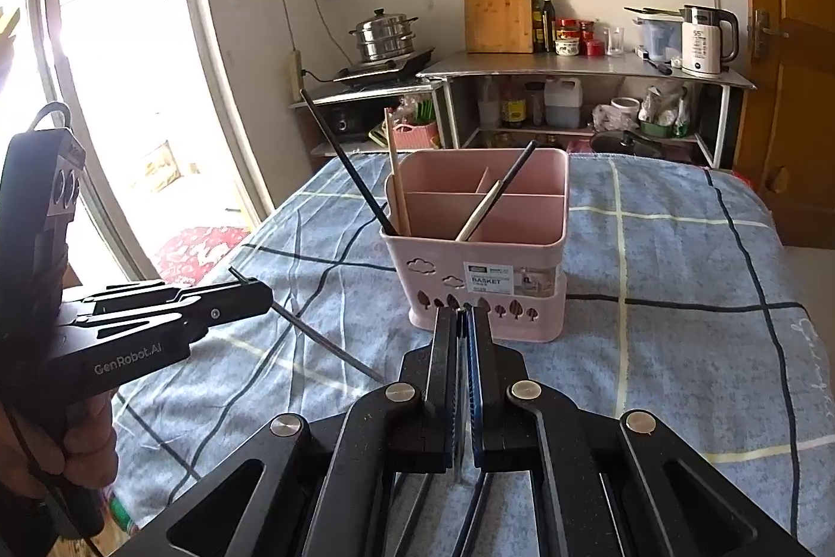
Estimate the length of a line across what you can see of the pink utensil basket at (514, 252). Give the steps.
True size ≈ 13.8 cm
Opposite edges: (384, 240), (563, 245)
Size in the image = √((563 - 384)² + (245 - 240)²) = 179 px
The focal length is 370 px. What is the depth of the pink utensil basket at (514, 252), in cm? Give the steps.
Distance = focal length · true size / size in the image = 370 · 13.8 / 179 = 28.5 cm
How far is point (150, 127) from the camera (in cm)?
253.7
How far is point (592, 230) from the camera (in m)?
0.42
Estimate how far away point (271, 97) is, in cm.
136.4
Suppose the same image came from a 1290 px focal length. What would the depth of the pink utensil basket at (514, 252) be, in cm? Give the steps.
Distance = focal length · true size / size in the image = 1290 · 13.8 / 179 = 99.5 cm
